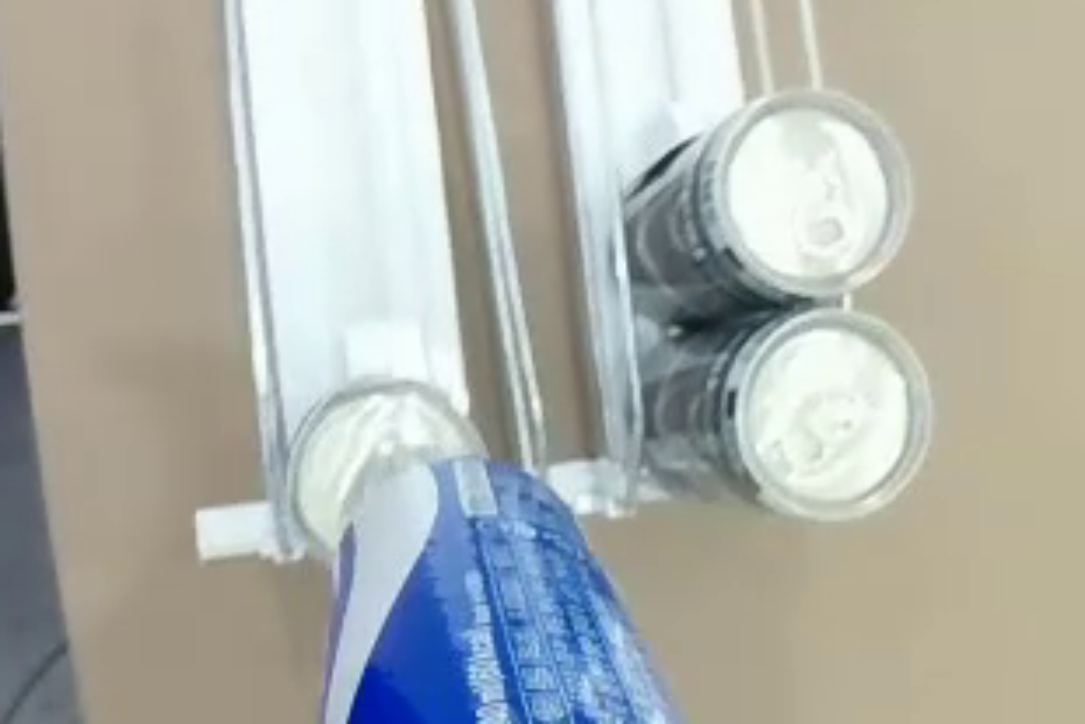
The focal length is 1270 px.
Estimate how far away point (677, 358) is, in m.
0.40
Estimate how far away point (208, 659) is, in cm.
45.8
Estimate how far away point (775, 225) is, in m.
0.32
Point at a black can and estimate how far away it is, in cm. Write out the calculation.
Position in the image: (782, 208)
Opposite edges: (747, 106), (783, 306)
Size in pixels = √((783 - 747)² + (306 - 106)²) = 203 px
Real size ≈ 5.3 cm
Depth = focal length × real size / size in pixels = 1270 × 5.3 / 203 = 33.2 cm
